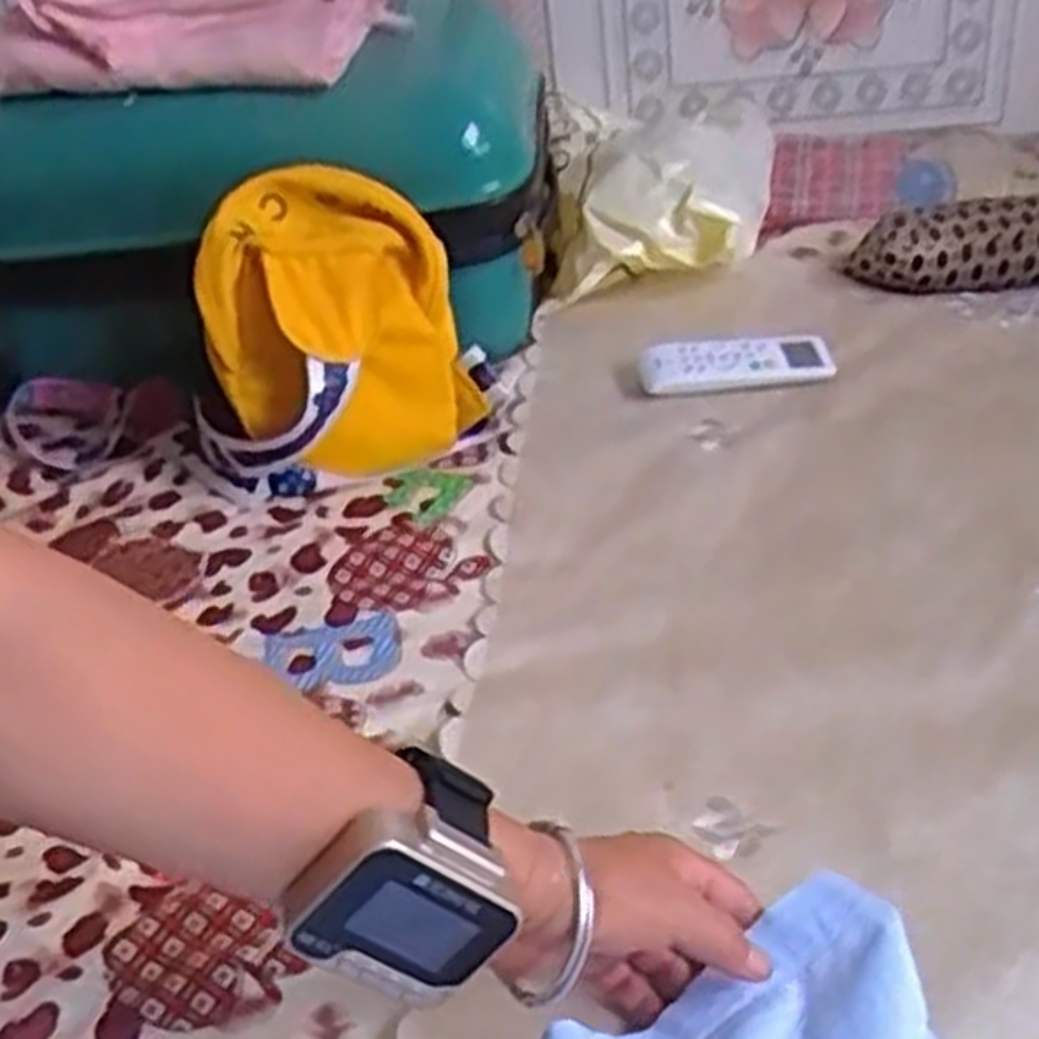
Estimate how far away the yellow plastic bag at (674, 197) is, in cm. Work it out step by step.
Edges: (556, 194), (771, 194)
Real size ≈ 17.5 cm
Size in the image = 771 - 556 = 215 px
Focal length ≈ 1300 px
Depth = focal length * real size / size in the image = 1300 * 17.5 / 215 = 105.8 cm
